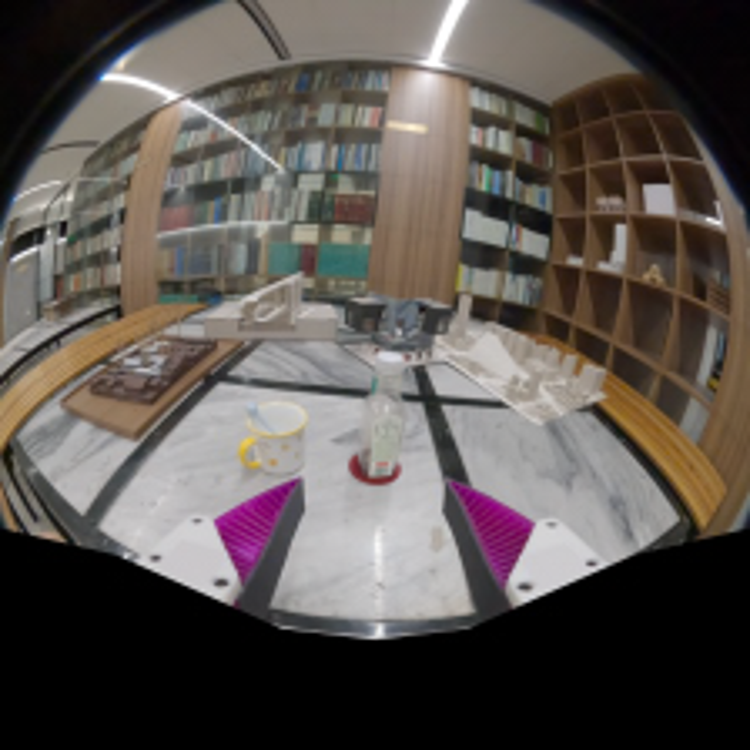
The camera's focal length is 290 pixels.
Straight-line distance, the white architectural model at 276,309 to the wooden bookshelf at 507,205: 266.3 centimeters.
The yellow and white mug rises 8.9 centimeters from the table.
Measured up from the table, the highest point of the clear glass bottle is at 20.7 centimeters.
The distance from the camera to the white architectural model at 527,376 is 99.2 centimeters.
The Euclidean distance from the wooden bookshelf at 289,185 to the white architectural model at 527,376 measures 237.6 centimeters.
